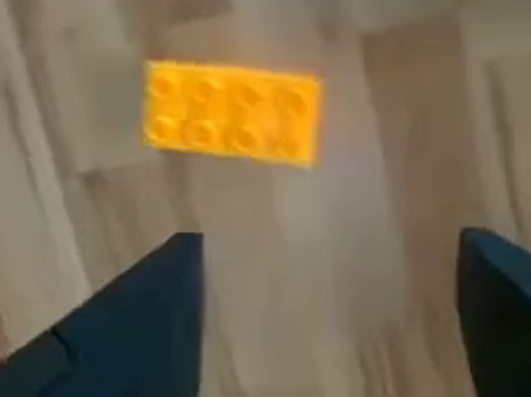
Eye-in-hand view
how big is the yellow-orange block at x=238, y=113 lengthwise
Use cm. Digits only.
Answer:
6.4
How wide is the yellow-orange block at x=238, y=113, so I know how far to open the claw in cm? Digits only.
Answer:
3.2
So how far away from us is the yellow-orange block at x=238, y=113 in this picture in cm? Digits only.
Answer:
28.1
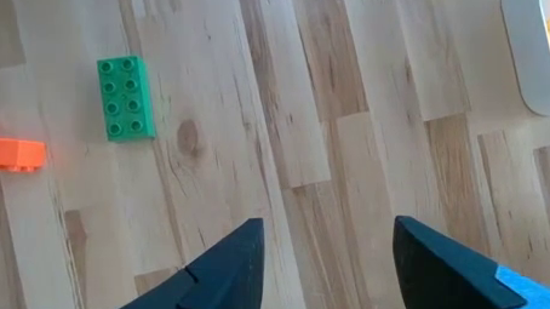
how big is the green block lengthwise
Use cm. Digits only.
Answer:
6.5
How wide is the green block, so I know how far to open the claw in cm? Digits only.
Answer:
3.6
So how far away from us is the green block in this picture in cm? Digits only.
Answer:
30.3
